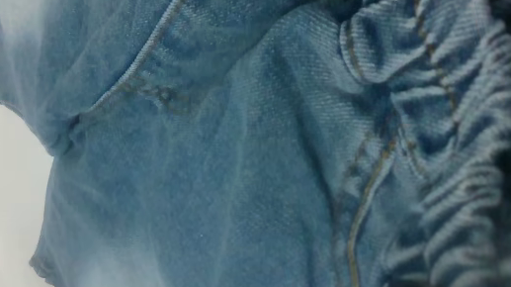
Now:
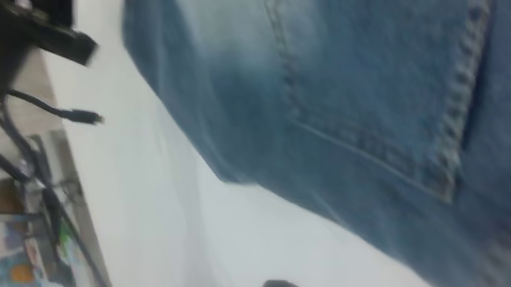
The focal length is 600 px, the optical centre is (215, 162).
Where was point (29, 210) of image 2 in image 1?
out of view
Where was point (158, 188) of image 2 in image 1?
[24, 218]
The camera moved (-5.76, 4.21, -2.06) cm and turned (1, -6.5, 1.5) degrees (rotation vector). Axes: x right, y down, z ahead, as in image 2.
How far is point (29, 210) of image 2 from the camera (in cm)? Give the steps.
In image 1: out of view, so can't triangulate
Depth ≈ 249.5 cm
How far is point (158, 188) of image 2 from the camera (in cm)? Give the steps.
In image 1: (24, 218)
Lens distortion: small
Without the rotation = (24, 218) rotated by (-1, 6.5, -1.5) degrees = (98, 231)
Shift in x = 98 - 158 = -60 px
Pixels from centre = 98 - 215 = -117 px
Depth = (focal length × move right - pixels from centre × move ahead) / shift = (600 × (-5.76) - (-117) × (-2.06)) / (-60) = (-3456 - 241.02) / (-60) = -3697.02 / (-60) = 61.6 cm
